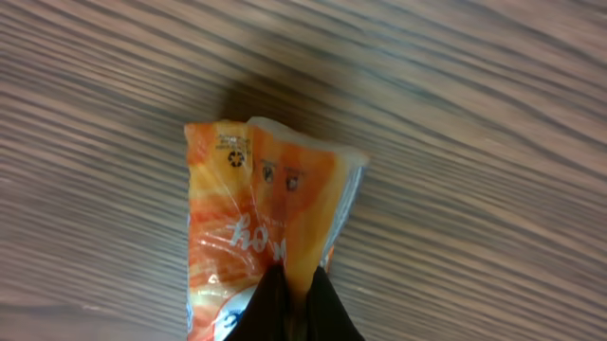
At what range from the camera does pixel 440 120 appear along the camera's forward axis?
106 mm

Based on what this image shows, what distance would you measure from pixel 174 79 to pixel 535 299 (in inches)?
6.30

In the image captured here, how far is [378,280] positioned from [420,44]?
87 mm

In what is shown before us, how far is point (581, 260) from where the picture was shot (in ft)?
0.384

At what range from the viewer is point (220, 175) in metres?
0.091

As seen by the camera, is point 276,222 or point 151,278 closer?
point 276,222

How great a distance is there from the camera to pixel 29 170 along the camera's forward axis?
112mm

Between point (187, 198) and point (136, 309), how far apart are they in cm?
5.4

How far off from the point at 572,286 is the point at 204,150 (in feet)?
0.483

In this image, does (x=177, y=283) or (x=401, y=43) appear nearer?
(x=401, y=43)

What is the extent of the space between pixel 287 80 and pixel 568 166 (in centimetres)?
10.4

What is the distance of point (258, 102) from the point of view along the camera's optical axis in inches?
4.16

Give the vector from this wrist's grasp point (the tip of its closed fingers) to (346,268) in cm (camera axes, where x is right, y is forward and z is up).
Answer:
(1.8, 2.5, -0.4)

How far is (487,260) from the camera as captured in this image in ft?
0.386

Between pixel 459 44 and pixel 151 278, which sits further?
pixel 151 278

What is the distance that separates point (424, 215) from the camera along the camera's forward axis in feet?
0.374

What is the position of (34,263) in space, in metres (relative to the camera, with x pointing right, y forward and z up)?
(-0.106, 0.121, -0.038)

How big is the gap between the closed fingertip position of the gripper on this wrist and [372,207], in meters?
0.039

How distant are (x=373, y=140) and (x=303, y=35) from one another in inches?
1.67

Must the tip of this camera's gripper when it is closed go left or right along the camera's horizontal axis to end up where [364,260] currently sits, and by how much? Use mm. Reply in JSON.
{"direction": "right", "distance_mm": 25}

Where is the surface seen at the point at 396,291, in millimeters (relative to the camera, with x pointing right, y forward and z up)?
(38, 121, -48)

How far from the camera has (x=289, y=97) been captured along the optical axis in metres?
0.105

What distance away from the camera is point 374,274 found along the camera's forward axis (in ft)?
0.393

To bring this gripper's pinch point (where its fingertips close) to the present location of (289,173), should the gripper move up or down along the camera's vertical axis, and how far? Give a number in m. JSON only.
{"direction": "up", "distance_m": 0.034}

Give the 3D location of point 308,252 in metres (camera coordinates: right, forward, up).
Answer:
(0.002, 0.082, -0.022)
